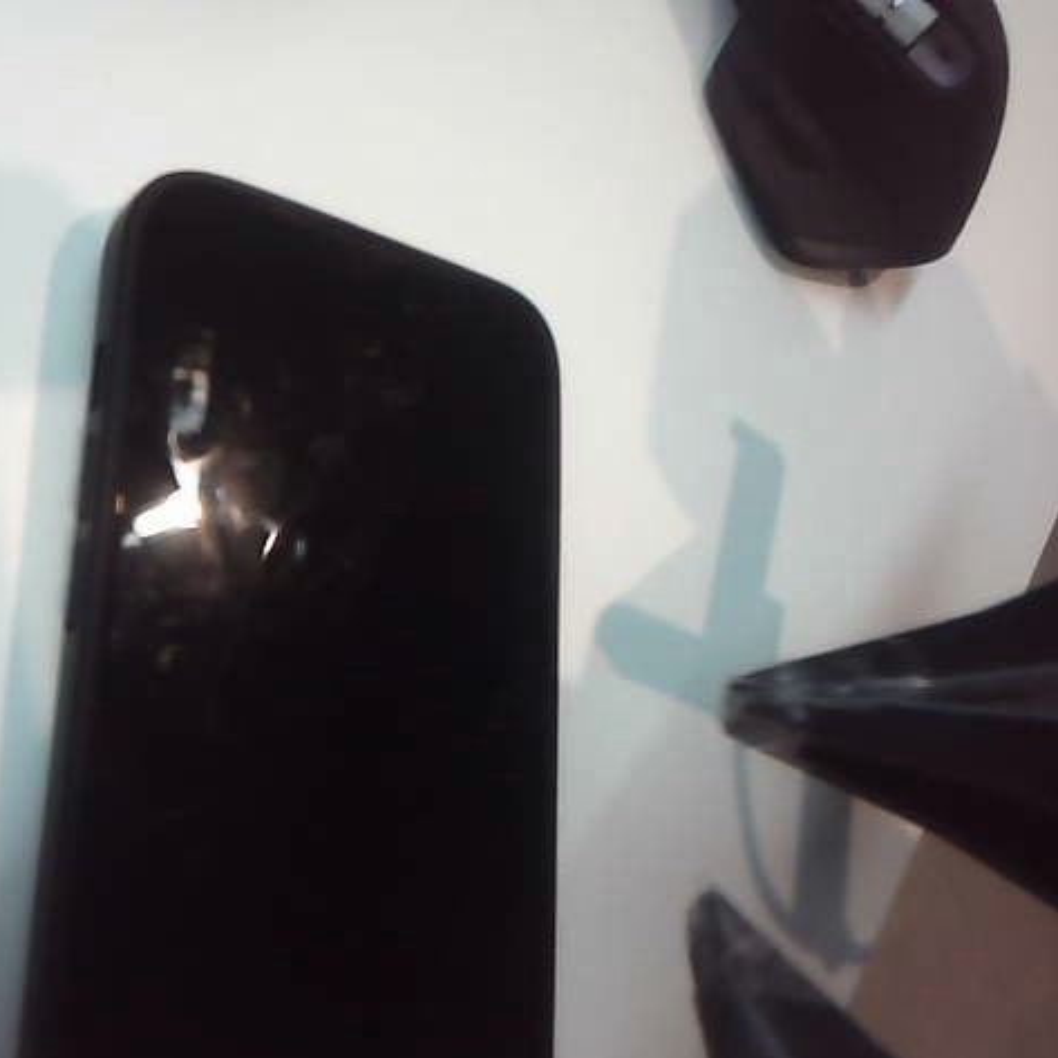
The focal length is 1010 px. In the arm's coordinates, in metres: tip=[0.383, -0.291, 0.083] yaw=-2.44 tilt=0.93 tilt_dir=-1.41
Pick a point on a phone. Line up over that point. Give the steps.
Phone: pixel (316, 674)
Going straight down, the gripper lands at: (146, 908)
Error right in the picture: about 0.022 m
Error up in the picture: about 0.030 m
Picture right, in the arm's axes = (cos(yaw), sin(yaw)) = (cos(-2.44), sin(-2.44)) = (-0.764, -0.645)
Picture up, in the arm's axes = (-sin(yaw), cos(yaw)) = (0.645, -0.764)
Move = error right * picture right + error up * picture up = 0.022 * (-0.764, -0.645) + 0.030 * (0.645, -0.764) = (0.003, -0.037) m
New position = tip + move = (0.383, -0.291) + (0.003, -0.037) = (0.386, -0.328) m
Distance to move = sqrt(0.003^2 + (-0.037)^2) = 0.037 m
Lined up to begin with (within 0.02 m)? 0.037 >= 0.02, so no
